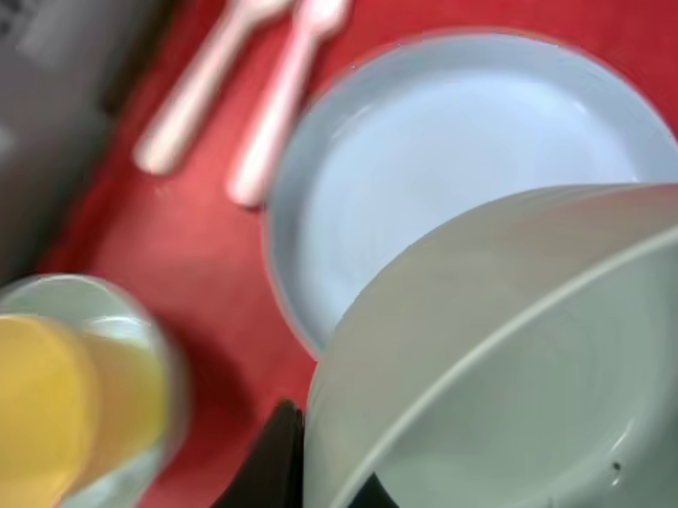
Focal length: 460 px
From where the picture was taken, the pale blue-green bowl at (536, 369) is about 119 mm away.
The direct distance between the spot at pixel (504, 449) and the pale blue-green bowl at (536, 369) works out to 23 mm.
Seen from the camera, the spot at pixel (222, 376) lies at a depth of 233 mm.
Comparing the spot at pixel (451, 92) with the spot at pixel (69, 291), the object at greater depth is the spot at pixel (451, 92).
